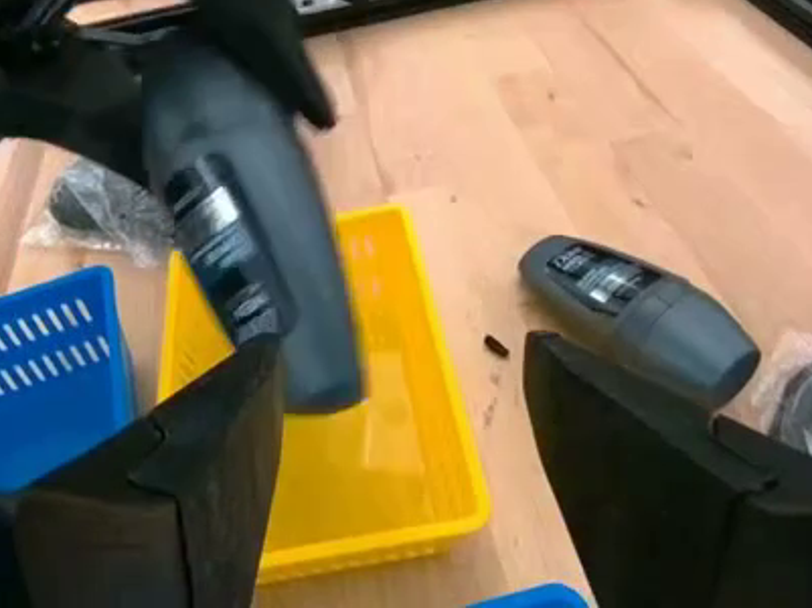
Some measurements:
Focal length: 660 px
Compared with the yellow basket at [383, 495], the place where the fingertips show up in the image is higher.
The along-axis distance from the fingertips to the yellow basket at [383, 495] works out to 12 cm.
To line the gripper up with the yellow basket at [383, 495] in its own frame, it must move 14 cm down.
